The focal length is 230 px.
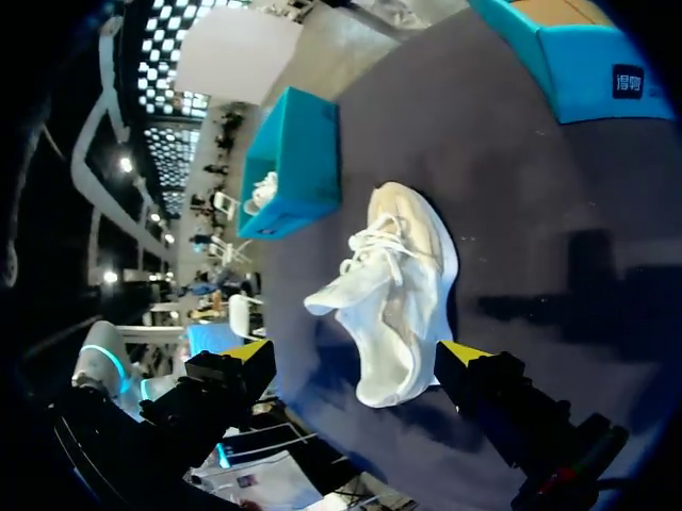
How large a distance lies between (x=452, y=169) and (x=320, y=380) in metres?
0.55

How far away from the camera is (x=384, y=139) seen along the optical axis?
13.92 inches

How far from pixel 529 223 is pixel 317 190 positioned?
364 millimetres

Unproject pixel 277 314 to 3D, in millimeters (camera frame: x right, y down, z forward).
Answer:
(-275, 186, 737)

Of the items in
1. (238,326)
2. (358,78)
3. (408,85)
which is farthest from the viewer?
(238,326)

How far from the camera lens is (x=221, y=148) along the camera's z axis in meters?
5.50

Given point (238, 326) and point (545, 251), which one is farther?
point (238, 326)

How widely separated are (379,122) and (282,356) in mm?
764

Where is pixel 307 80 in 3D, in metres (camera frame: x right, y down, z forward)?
(-0.743, -2.772, 2.539)

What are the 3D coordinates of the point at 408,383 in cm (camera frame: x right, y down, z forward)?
(5.6, 13.1, 21.0)

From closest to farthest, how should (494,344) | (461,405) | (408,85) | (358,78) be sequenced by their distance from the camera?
(461,405)
(494,344)
(408,85)
(358,78)

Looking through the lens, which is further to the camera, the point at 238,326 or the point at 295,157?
the point at 238,326

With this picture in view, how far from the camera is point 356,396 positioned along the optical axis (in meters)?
0.41

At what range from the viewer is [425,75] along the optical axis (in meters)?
0.27

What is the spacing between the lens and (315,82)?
2308mm

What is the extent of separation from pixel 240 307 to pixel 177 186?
21.123ft

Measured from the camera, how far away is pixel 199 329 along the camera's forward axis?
2.49 metres

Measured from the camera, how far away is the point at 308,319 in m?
0.56

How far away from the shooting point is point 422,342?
215 millimetres

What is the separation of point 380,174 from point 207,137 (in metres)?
7.56

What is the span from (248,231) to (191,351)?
3.02 m

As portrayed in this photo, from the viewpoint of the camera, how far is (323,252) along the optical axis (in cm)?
49.7
